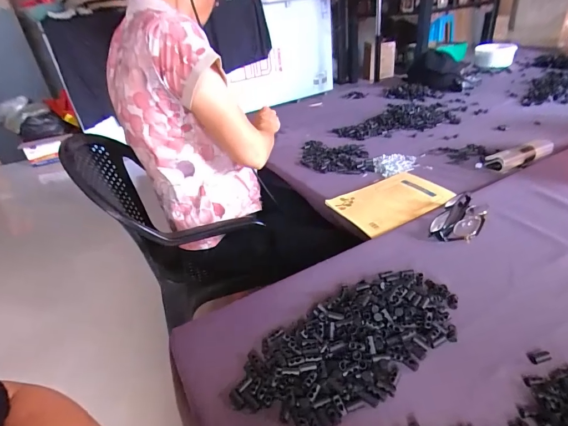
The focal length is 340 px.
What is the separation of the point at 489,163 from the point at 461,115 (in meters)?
0.414

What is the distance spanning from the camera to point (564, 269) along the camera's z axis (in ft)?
1.515

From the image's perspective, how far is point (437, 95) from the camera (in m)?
1.312

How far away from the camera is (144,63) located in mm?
659

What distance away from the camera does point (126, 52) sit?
662 mm

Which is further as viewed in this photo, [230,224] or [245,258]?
[245,258]

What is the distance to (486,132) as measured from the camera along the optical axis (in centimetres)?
96.9

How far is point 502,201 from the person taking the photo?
600mm

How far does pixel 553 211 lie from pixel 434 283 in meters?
0.296

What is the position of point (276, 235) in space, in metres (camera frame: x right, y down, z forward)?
(-0.018, 0.054, 0.828)

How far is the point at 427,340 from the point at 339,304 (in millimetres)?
102

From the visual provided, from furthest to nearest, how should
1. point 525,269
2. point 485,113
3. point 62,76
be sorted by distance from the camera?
point 62,76 → point 485,113 → point 525,269

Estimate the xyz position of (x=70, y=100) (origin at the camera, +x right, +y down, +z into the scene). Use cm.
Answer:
(-150.1, -79.1, 241.7)

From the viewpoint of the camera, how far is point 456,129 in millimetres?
1012

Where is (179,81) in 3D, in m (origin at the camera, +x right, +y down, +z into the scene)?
(-0.195, -0.247, 0.644)

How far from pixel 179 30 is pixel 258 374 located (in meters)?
0.605

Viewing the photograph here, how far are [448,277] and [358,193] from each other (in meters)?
0.279

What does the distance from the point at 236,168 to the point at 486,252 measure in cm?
54.7

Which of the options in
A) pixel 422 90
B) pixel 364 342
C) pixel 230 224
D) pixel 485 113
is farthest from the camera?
pixel 422 90

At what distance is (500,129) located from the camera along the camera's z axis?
0.967m

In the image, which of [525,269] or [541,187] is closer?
[525,269]

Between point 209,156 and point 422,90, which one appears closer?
point 209,156

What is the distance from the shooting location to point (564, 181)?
65.9 cm
